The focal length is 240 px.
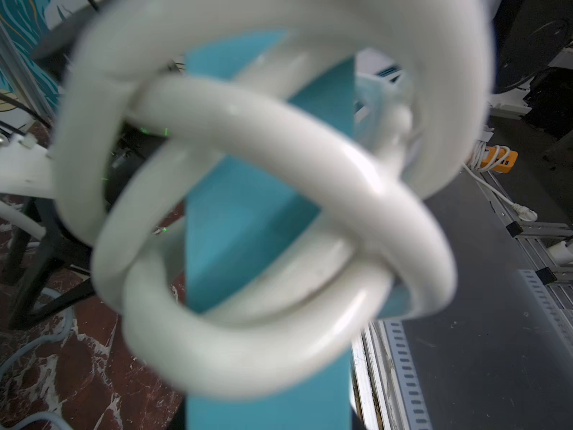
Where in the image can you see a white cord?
(293, 122)

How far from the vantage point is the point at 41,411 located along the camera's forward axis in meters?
0.285

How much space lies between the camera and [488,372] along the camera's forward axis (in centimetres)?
46.6

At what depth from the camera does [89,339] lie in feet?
1.112

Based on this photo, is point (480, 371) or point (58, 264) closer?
point (58, 264)

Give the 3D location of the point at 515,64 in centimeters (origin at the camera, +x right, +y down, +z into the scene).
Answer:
(20.2, -12.5, 23.4)

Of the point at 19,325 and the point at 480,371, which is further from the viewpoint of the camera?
the point at 480,371

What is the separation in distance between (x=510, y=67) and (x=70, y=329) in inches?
24.12

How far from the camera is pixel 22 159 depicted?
0.489 ft

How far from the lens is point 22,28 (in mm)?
452

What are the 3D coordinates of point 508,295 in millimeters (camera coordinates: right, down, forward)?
(477, 164, 573)

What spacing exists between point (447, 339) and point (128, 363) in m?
0.553

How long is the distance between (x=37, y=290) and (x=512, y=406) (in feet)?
2.208

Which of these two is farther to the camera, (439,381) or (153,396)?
(439,381)

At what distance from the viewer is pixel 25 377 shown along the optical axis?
0.297 metres

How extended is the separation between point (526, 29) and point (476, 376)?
494 millimetres

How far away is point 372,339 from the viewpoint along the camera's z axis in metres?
0.450

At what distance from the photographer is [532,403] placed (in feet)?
1.489
